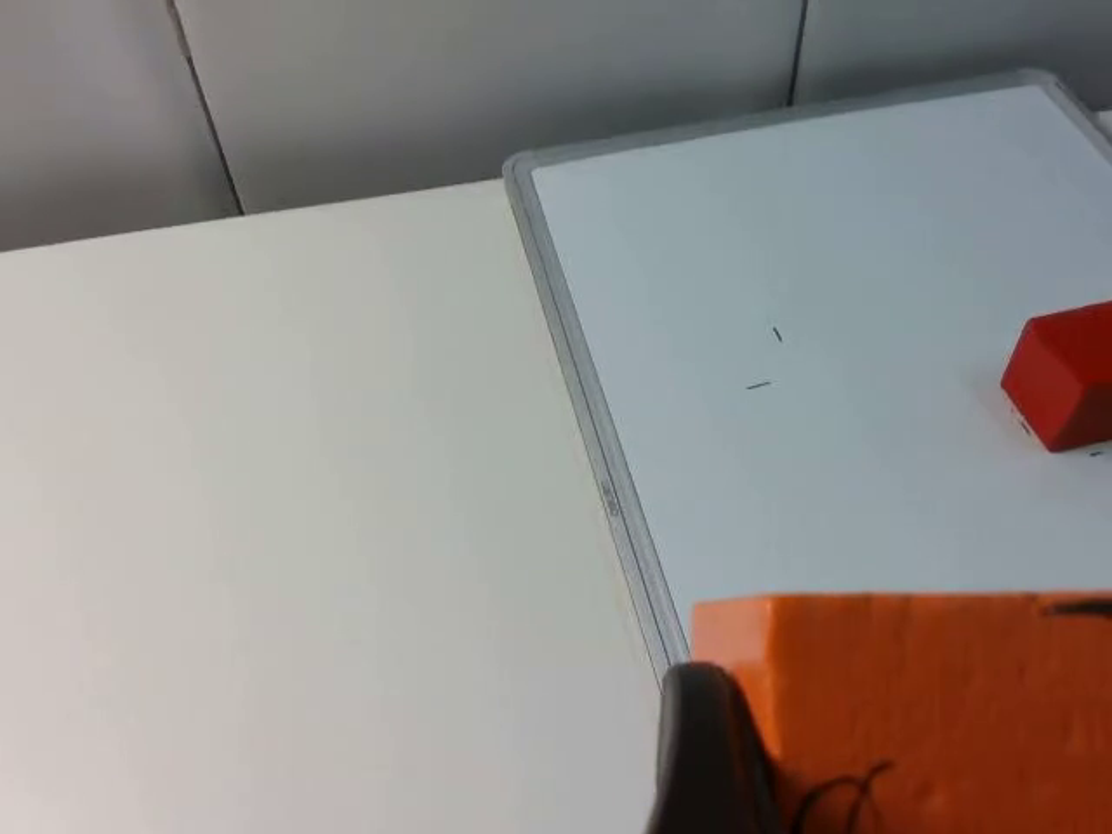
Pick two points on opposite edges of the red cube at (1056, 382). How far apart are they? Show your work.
True size: about 6.9 cm
Edges: (1056, 311), (1056, 450)
Size in the image = 450 - 311 = 139 px
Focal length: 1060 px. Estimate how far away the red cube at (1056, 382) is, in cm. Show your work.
Distance from the camera = focal length * true size / size in the image = 1060 * 6.9 / 139 = 52.6 cm
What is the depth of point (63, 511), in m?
0.545
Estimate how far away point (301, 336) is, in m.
0.621
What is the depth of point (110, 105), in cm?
67.7
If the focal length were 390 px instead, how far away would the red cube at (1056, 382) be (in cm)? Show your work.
Distance from the camera = focal length * true size / size in the image = 390 * 6.9 / 139 = 19.4 cm
